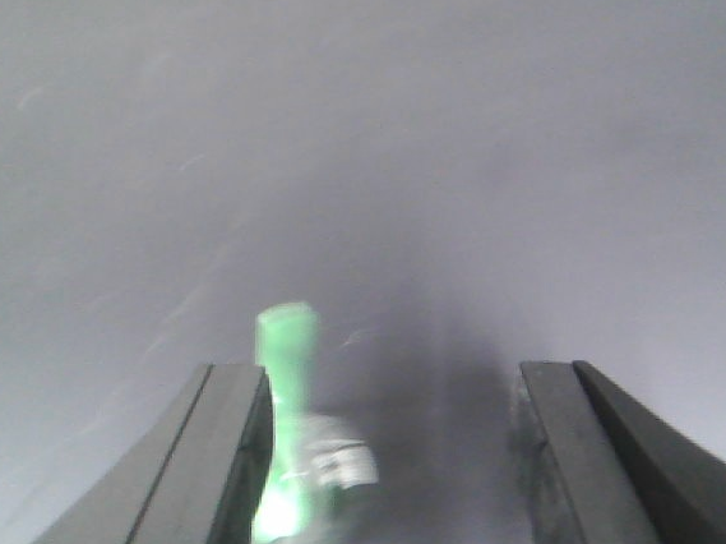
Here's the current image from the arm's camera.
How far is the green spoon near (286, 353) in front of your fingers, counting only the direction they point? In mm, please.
Approx. 92 mm.
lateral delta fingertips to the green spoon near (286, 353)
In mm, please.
36 mm left.
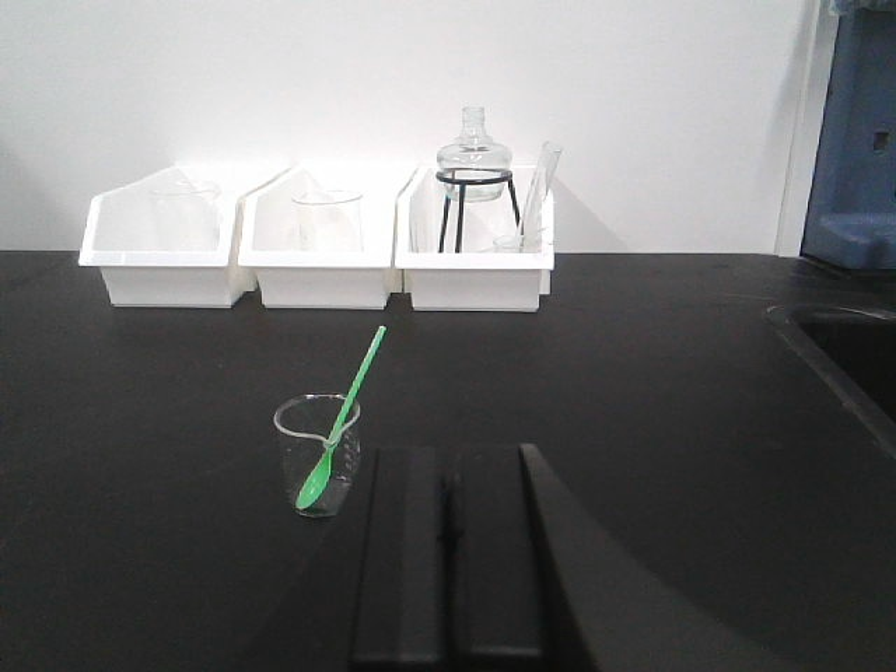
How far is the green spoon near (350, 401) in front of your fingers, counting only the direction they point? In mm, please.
Approx. 264 mm.
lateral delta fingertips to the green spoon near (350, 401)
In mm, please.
55 mm left.
